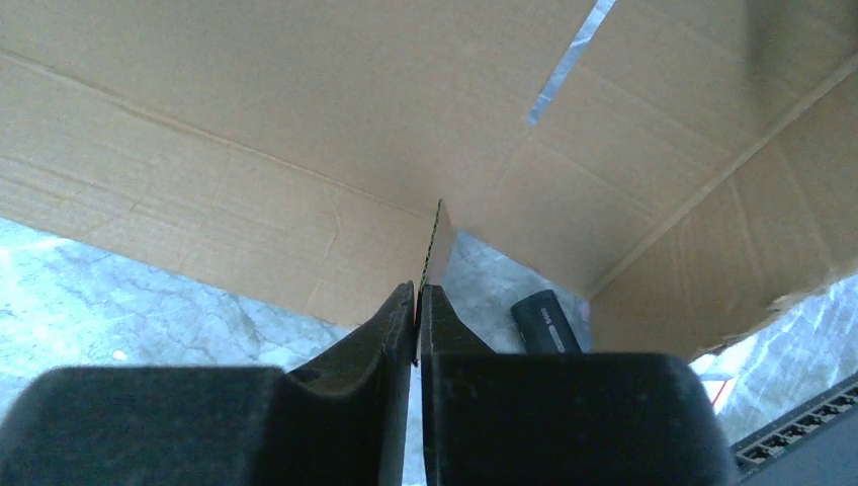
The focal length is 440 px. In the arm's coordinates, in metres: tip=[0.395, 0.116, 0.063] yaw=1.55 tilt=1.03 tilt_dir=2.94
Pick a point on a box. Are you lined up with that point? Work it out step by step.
Box: pixel (242, 139)
Spot straight below the gripper: (391, 297)
Error right in the image ≈ -0.066 m
Error up in the image ≈ 0.068 m
Image right, in the arm's axes = (cos(yaw), sin(yaw)) = (cos(1.55), sin(1.55)) = (0.021, 1.000)
Image up, in the arm's axes = (-sin(yaw), cos(yaw)) = (-1.000, 0.021)
Move = error right × image right + error up × image up = -0.066 × (0.021, 1.000) + 0.068 × (-1.000, 0.021) = (-0.069, -0.065) m
New position = tip + move = (0.395, 0.116) + (-0.069, -0.065) = (0.326, 0.051) m
Distance to move = √((-0.069)² + (-0.065)²) = 0.095 m
Lined up (within 0.02 m)? 0.095 ≥ 0.02, so no
